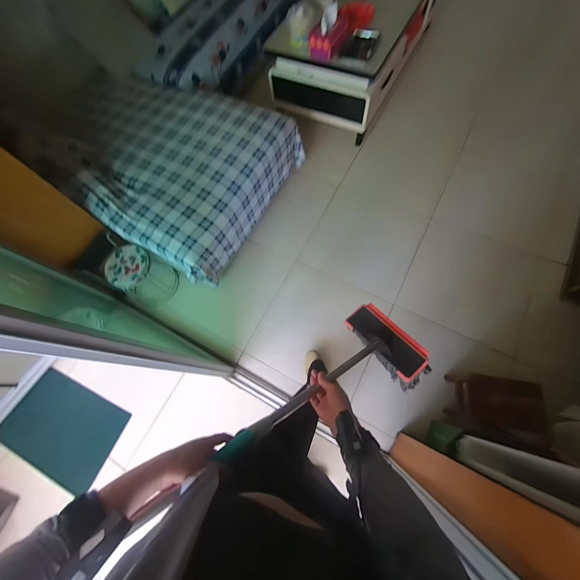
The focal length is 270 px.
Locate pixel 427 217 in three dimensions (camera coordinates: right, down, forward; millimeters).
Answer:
(917, -479, 1792)

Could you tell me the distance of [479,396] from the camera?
1.099 meters

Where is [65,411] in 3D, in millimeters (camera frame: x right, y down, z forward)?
(-1169, 632, 1402)

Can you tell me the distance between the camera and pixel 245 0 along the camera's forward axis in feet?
5.867

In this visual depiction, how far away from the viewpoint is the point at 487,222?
6.303 feet

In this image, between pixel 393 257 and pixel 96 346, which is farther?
pixel 393 257

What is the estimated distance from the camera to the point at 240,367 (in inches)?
55.65

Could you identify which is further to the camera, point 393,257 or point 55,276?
point 393,257

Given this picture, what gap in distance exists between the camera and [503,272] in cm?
164.1

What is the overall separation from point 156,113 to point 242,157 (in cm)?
66.5

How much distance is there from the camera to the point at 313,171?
6.908 feet

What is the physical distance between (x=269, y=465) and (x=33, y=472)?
136.7cm

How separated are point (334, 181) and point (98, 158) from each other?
149.0 centimetres

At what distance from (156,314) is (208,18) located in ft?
6.187

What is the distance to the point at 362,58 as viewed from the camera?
1.506m

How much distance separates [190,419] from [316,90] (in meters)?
2.214

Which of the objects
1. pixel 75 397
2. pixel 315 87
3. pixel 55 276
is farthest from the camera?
pixel 315 87

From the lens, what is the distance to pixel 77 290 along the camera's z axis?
1.299 m

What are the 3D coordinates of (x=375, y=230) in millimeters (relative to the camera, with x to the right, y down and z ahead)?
(585, -411, 1852)

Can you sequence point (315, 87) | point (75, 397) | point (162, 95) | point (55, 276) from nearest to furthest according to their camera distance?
1. point (55, 276)
2. point (75, 397)
3. point (162, 95)
4. point (315, 87)

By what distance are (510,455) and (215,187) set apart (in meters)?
1.545

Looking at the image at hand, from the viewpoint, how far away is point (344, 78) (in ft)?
5.466

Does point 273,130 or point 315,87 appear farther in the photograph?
point 315,87
